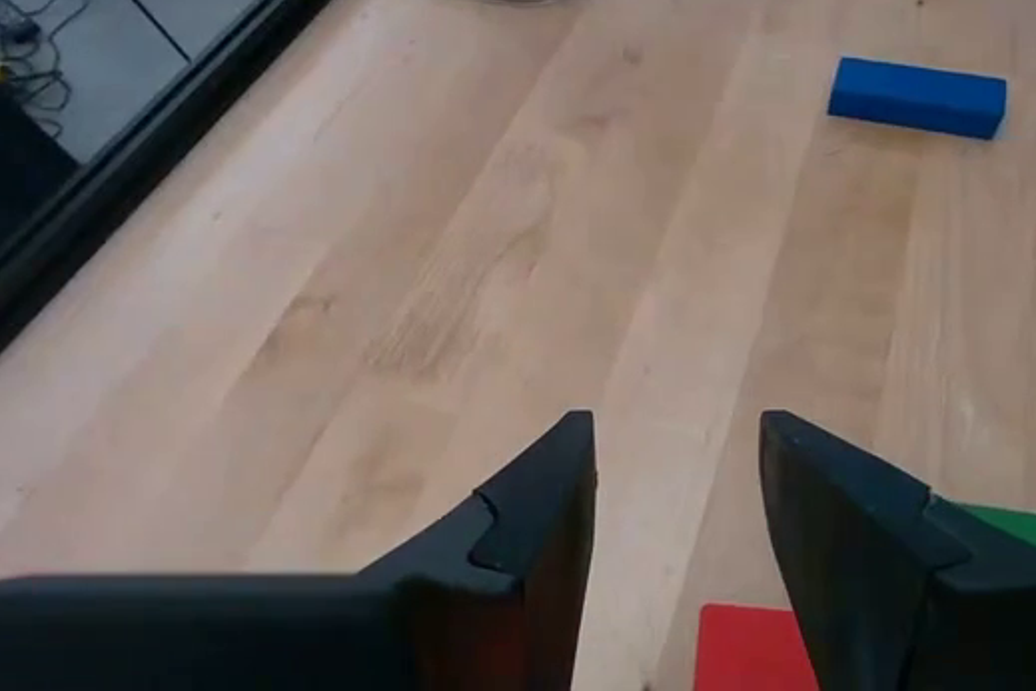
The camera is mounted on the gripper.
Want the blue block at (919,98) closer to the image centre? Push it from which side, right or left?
right
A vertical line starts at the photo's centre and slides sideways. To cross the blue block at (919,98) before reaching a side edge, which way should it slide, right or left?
right
